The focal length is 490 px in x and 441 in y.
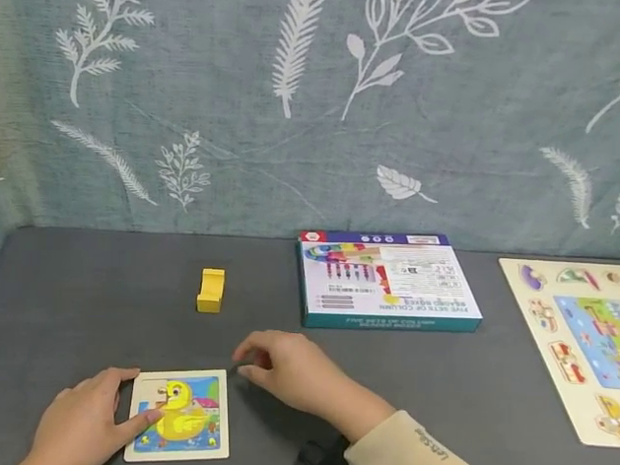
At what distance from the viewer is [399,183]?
696 mm

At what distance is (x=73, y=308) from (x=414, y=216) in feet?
1.636

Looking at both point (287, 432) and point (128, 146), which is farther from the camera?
point (128, 146)

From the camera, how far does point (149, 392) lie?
541 mm

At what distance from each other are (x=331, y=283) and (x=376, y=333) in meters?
0.090

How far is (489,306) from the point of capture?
0.708 meters

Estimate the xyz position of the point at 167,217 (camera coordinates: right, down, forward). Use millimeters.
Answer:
(-213, -25, 709)

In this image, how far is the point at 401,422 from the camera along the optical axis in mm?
440

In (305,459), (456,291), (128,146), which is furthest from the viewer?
(456,291)

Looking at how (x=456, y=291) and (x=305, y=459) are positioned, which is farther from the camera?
(x=456, y=291)

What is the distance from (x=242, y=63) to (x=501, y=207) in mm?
424

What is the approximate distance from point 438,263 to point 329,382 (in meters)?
0.315

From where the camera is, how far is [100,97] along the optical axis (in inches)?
22.18

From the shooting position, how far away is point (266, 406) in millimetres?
557

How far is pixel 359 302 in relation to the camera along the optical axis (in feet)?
2.135

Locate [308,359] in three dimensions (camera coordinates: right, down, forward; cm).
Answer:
(-0.2, 14.0, 49.1)

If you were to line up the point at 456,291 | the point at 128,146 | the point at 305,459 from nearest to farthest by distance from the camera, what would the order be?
the point at 305,459
the point at 128,146
the point at 456,291

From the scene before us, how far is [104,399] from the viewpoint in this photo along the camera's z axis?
0.480 meters

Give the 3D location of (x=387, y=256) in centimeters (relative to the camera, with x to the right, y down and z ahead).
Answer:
(10.8, 3.7, 71.8)

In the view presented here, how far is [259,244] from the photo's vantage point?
2.448 feet

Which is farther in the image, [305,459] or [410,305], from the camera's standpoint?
[410,305]

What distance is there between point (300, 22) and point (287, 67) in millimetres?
55

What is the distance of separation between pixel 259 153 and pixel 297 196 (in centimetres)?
9.7
